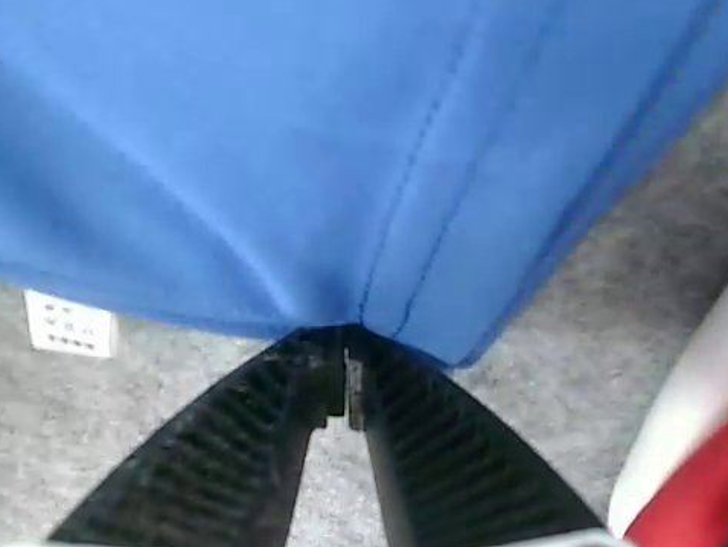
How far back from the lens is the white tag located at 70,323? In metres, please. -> 0.143 m.
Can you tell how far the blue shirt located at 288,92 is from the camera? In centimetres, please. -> 10.1 cm.
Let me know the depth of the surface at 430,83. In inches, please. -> 3.8 in.
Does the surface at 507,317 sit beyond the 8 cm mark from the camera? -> Yep.
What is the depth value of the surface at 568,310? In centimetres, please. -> 12.0 cm.
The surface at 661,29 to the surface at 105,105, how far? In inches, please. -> 3.2 in.
